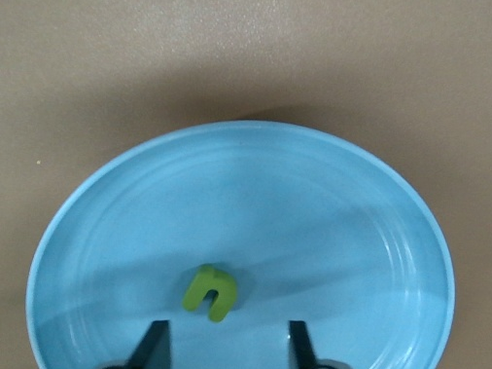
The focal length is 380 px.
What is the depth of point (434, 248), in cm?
17.1
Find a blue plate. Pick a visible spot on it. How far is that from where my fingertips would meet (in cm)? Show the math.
Where the fingertips would meet: pixel (228, 339), depth ~ 16.4 cm
Blue plate: pixel (328, 240), depth ~ 18.3 cm
Forward = object depth - fingertip depth = 18.3 - 16.4 = 1.9 cm
Right of the fingertips ~ 4.7 cm
Down from the fingertips ~ -4.1 cm
Distance = sqrt(forward**2 + right**2 + down**2) = sqrt(1.9**2 + 4.7**2 + (-4.1)**2) = 6.5 cm
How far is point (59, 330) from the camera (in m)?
0.17
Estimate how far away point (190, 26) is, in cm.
15.3
